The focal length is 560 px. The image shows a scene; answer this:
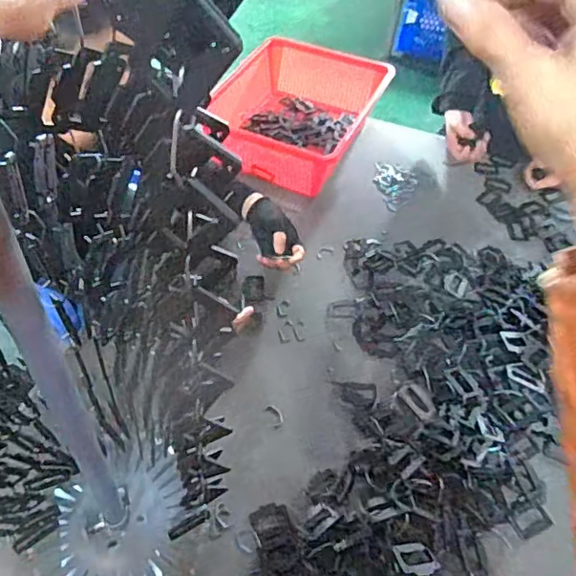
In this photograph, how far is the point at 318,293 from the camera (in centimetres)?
99.7

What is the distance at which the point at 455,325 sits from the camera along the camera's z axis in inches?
37.19

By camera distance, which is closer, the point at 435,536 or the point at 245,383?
the point at 435,536

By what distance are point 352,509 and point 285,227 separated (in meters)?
0.459

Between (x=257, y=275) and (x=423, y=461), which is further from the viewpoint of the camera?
(x=257, y=275)

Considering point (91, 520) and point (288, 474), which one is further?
point (288, 474)

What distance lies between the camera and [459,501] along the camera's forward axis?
0.783m

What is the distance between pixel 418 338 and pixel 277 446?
291 millimetres

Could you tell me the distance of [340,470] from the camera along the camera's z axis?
31.29 inches

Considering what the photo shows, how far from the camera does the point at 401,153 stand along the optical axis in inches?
49.78

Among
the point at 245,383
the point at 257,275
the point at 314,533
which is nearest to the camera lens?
the point at 314,533

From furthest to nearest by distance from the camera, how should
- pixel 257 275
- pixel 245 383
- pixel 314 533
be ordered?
pixel 257 275 → pixel 245 383 → pixel 314 533

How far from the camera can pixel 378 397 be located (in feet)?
2.854

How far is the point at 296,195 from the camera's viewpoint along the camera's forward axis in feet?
3.687

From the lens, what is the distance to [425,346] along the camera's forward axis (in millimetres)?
927

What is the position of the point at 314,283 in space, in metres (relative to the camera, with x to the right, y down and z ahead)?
(0.040, -0.012, 1.010)

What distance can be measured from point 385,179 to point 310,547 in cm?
75.5

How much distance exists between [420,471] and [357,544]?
0.426 feet

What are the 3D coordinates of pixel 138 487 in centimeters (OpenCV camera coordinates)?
(-18.7, 24.2, 68.4)

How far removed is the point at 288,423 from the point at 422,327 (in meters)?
0.276

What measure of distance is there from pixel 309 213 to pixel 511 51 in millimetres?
878

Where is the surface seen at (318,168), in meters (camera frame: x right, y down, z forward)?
(0.051, -0.232, 1.074)

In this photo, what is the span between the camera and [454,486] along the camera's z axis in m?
0.792
